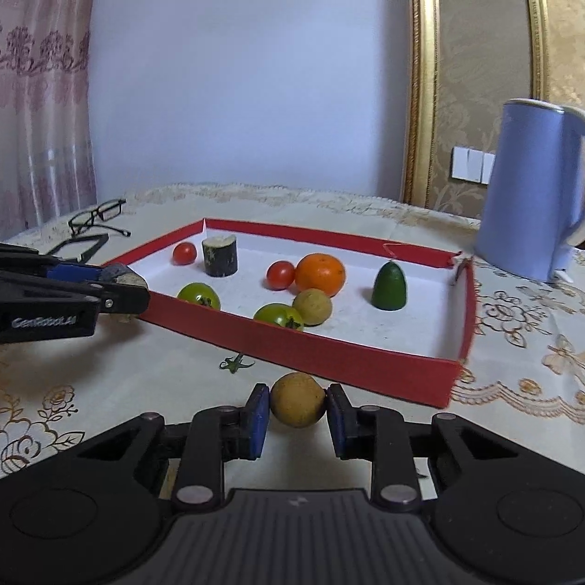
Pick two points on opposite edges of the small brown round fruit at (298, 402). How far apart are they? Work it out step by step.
Physical size: about 2.3 cm
Edges: (298, 372), (298, 428)
Size in pixels = 428 - 372 = 56 px
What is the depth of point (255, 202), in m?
0.645
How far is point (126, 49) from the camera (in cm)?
92.7
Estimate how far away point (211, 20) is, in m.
0.839
